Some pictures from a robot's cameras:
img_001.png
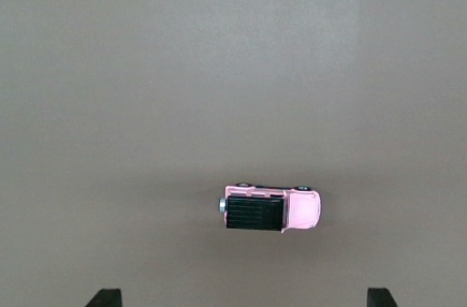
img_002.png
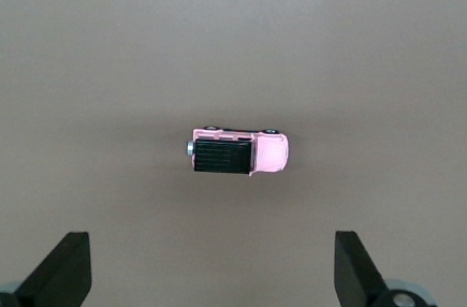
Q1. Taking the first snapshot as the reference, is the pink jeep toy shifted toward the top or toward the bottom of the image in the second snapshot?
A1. toward the top

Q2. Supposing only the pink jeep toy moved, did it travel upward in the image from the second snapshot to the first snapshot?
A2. no

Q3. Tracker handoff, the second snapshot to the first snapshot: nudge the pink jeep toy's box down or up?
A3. down

